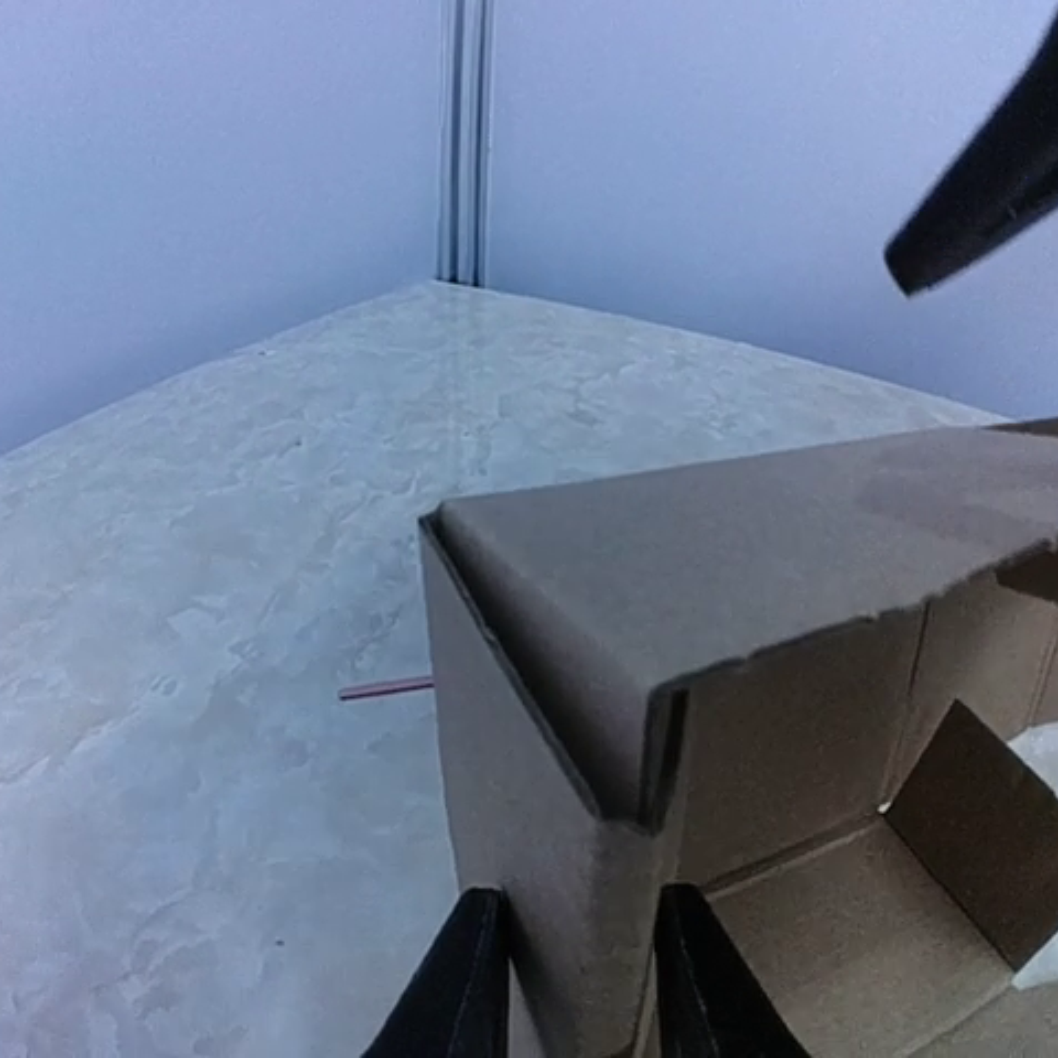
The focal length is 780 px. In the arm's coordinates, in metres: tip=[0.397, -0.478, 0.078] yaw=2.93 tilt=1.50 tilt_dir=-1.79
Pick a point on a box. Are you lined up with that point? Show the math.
Box: at (706, 662)
Spot straight below the gripper: (578, 915)
Offset right in the image ≈ 0.008 m
Offset up in the image ≈ -0.009 m (measured in the arm's xy plane; from this camera angle, the point appears above the landing spot)
Image right, in the arm's axes = (cos(yaw), sin(yaw)) = (cos(2.93), sin(2.93)) = (-0.978, 0.210)
Image up, in the arm's axes = (-sin(yaw), cos(yaw)) = (-0.210, -0.978)
Move = offset right * image right + offset up * image up = 0.008 * (-0.978, 0.210) + (-0.009) * (-0.210, -0.978) = (-0.006, 0.010) m
Goal = tip + move = (0.397, -0.478) + (-0.006, 0.010) = (0.391, -0.468) m
Length of the move = sqrt((-0.006)^2 + 0.010^2) = 0.012 m
Lined up (within 0.02 m)? 0.012 < 0.02, so yes
